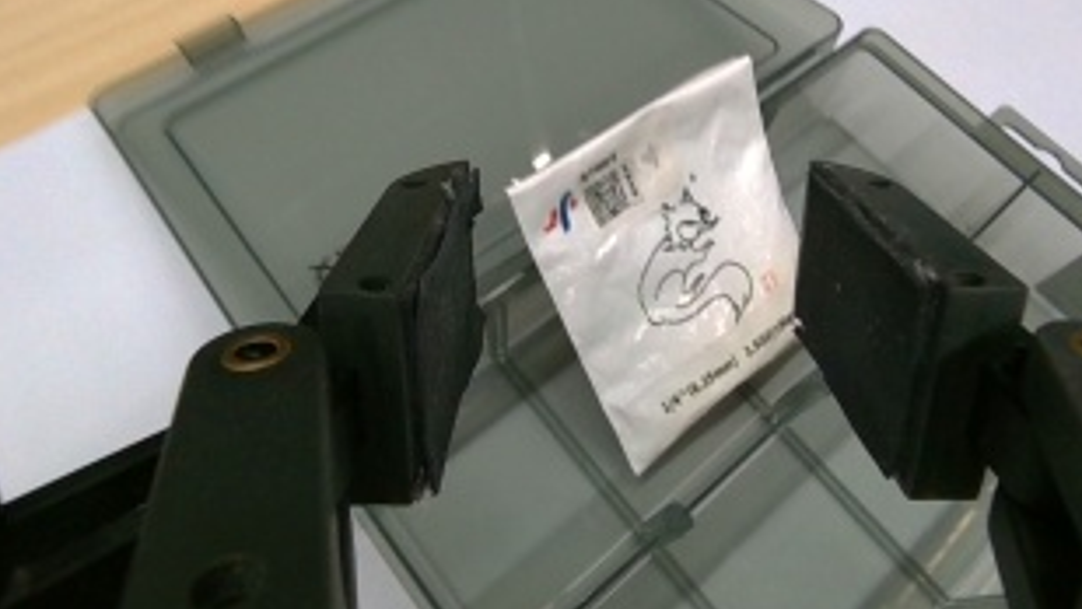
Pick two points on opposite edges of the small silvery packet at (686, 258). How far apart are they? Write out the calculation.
Real size ≈ 7.6 cm
Endpoints: (625, 121), (741, 379)
Size in the image = sqrt((741 - 625)^2 + (379 - 121)^2) = 283 px
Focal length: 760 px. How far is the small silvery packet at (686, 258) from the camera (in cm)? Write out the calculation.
Distance = focal length * real size / size in the image = 760 * 7.6 / 283 = 20.4 cm
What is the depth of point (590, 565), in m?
0.189
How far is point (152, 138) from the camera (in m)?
0.223
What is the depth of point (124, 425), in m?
0.196
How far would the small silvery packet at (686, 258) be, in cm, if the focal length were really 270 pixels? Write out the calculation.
Distance = focal length * real size / size in the image = 270 * 7.6 / 283 = 7.3 cm
